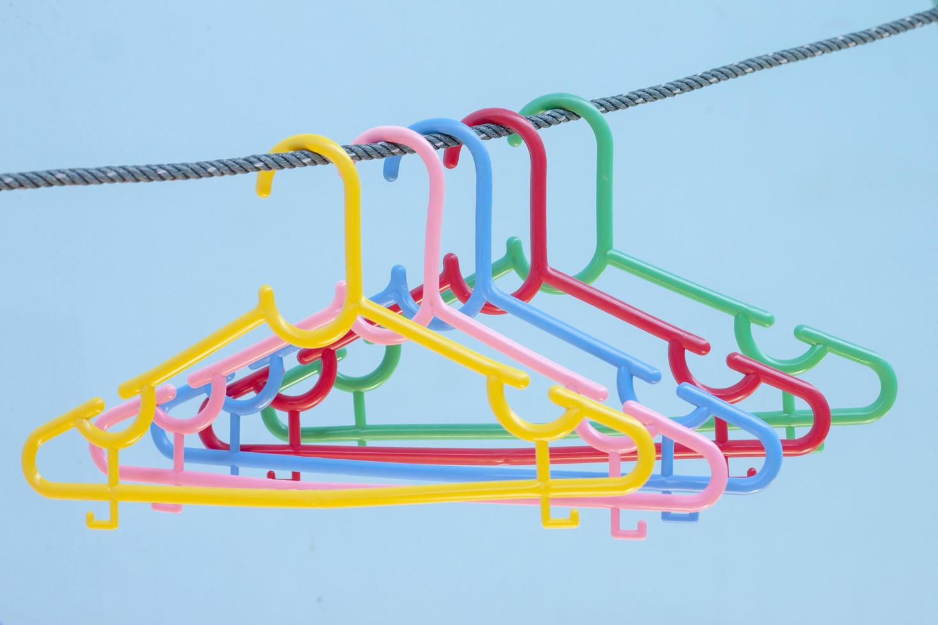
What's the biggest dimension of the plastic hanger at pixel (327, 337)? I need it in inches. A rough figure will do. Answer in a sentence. Taking its longest dimension, the plastic hanger at pixel (327, 337) measures about 14 in.
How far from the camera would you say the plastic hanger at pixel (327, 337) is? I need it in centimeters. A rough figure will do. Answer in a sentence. The distance between the lens and the plastic hanger at pixel (327, 337) is 102 cm.
